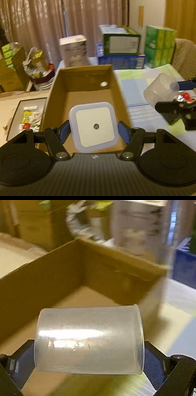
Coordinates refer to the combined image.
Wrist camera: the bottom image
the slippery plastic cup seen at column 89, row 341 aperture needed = 40 millimeters.
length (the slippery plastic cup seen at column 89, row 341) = 62 millimeters.
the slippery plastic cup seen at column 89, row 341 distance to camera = 127 millimeters.
